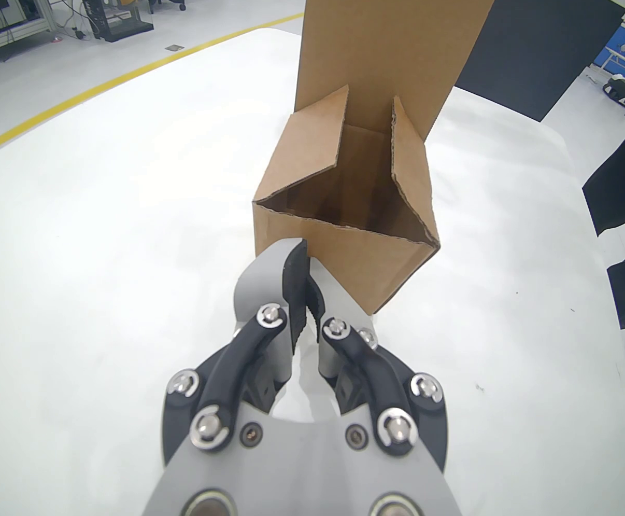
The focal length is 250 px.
In this image, the depth of the surface at (x=288, y=104) is roughly 0.318 m.
The depth at the surface at (x=260, y=216) is 0.107 m.
From where the picture was taken, the light carton at (x=342, y=251) is about 0.109 m away.
In camera coordinates, the surface at (x=540, y=102) has a depth of 0.780 m.
Between the surface at (x=472, y=203) and the surface at (x=332, y=392), the object deeper in the scene is the surface at (x=472, y=203).
Measured from the camera, the surface at (x=207, y=275) is 0.173 m away.
Measured point to point, the surface at (x=332, y=392) and the surface at (x=260, y=216) are 0.109 m apart.
